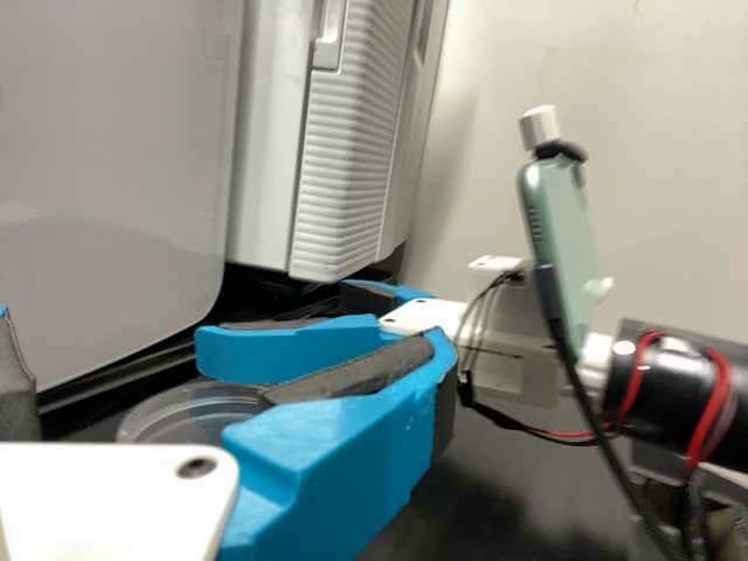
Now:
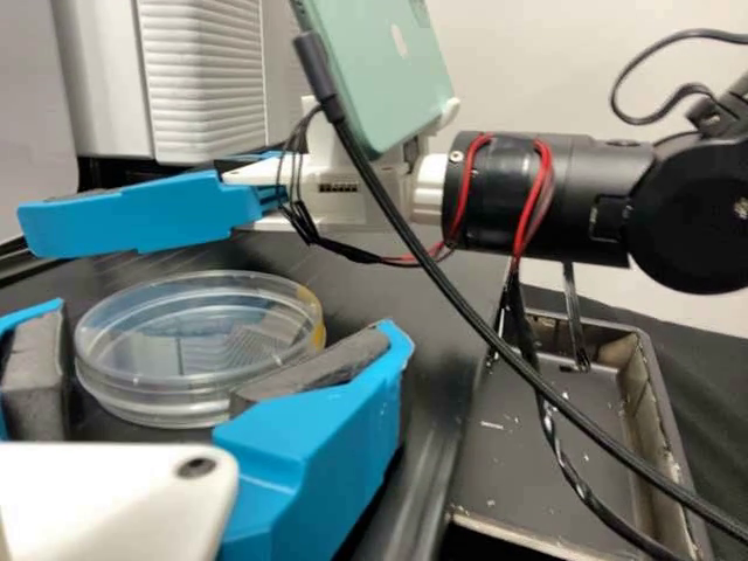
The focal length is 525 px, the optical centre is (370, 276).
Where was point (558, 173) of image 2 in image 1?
[738, 388]
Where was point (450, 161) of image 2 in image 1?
[617, 351]
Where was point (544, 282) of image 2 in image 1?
hidden
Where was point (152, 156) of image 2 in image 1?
[285, 270]
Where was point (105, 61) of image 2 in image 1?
[265, 186]
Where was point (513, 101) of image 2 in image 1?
[611, 246]
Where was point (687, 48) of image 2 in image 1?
out of view
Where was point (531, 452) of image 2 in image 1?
out of view
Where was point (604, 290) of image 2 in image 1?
hidden
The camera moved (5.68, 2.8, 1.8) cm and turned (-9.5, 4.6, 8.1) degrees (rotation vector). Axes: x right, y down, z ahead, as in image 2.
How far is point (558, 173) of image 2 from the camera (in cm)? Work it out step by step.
In image 1: (738, 388)
Lens distortion: small
With the camera's turn undone = (738, 388) rotated by (9.5, -4.6, -8.1) degrees = (679, 250)
Disparity in x = 679 - 558 = 121 px
Pixels from centre = 679 - 370 = 309 px
Depth = (focal length * move right - pixels from centre * move ahead) / disparity = (525 * 5.68 - 309 * 1.8) / 121 = (2982 - 556.2) / 121 = 2425.8 / 121 = 20.0 cm
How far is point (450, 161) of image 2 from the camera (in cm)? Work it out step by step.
In image 1: (617, 351)
Lens distortion: small
With the camera's turn undone = (617, 351) rotated by (9.5, -4.6, -8.1) degrees = (568, 231)
Disparity in x = 568 - 450 = 118 px
Pixels from centre = 568 - 370 = 198 px
Depth = (focal length * move right - pixels from centre * move ahead) / disparity = (525 * 5.68 - 198 * 1.8) / 118 = (2982 - 356.4) / 118 = 2625.6 / 118 = 22.3 cm
